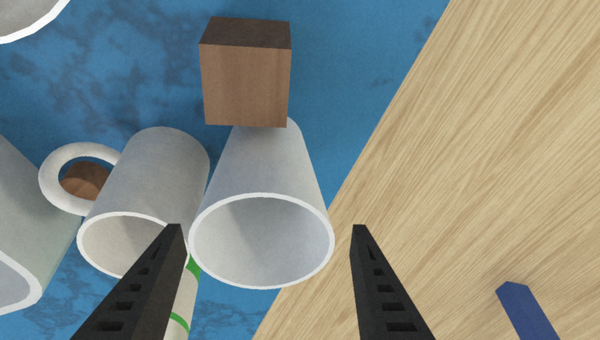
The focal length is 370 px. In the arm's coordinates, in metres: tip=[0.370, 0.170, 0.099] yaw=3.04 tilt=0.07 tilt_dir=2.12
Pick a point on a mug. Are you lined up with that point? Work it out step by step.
Mug: pixel (134, 187)
Going straight down, the gripper lands at: (271, 97)
Offset right in the image ≈ -0.084 m
Offset up in the image ≈ -0.049 m
Image right, in the arm's axes = (cos(yaw), sin(yaw)) = (cos(3.04), sin(3.04)) = (-0.995, 0.101)
Image up, in the arm's axes = (-sin(yaw), cos(yaw)) = (-0.101, -0.995)
Move = offset right × image right + offset up × image up = -0.084 × (-0.995, 0.101) + (-0.049) × (-0.101, -0.995) = (0.089, 0.040) m
Target = tip + move = (0.370, 0.170) + (0.089, 0.040) = (0.459, 0.210) m
Distance to move = √(0.089² + 0.040²) = 0.098 m
Lined up (within 0.02 m)? 0.098 ≥ 0.02, so no
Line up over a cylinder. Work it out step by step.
Cylinder: pixel (85, 180)
Going straight down, the gripper lands at: (271, 97)
Offset right in the image ≈ -0.144 m
Offset up in the image ≈ -0.081 m
Image right, in the arm's axes = (cos(yaw), sin(yaw)) = (cos(3.04), sin(3.04)) = (-0.995, 0.101)
Image up, in the arm's axes = (-sin(yaw), cos(yaw)) = (-0.101, -0.995)
Move = offset right × image right + offset up × image up = -0.144 × (-0.995, 0.101) + (-0.081) × (-0.101, -0.995) = (0.151, 0.066) m
Target = tip + move = (0.370, 0.170) + (0.151, 0.066) = (0.521, 0.236) m
Distance to move = √(0.151² + 0.066²) = 0.165 m
Lined up before the move (within 0.02 m)? 0.165 ≥ 0.02, so no
